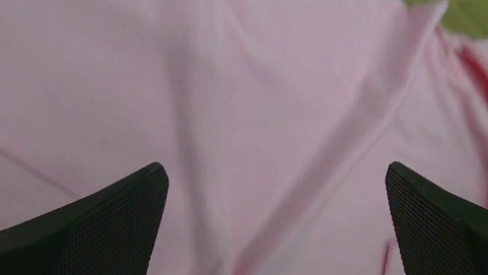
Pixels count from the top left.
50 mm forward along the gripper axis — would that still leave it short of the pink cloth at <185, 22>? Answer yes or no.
Yes
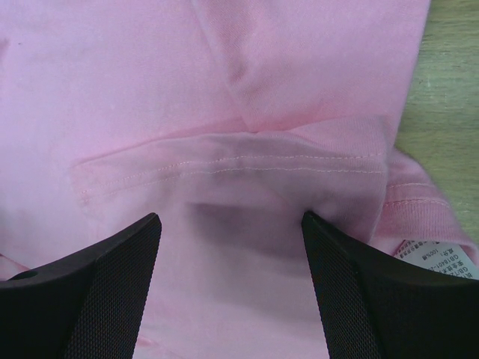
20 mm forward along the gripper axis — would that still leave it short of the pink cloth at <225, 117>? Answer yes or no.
Yes
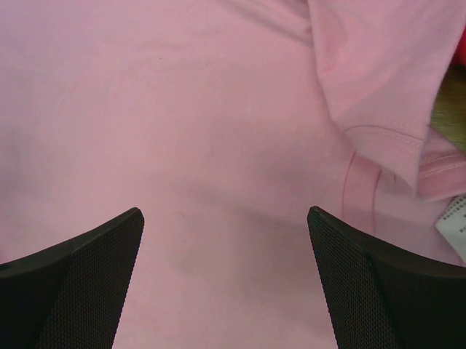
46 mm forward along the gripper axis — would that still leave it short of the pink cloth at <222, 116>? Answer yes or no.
Yes
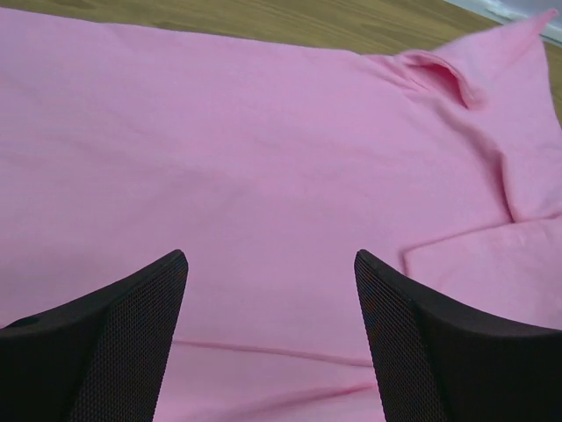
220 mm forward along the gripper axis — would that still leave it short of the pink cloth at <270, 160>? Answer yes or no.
No
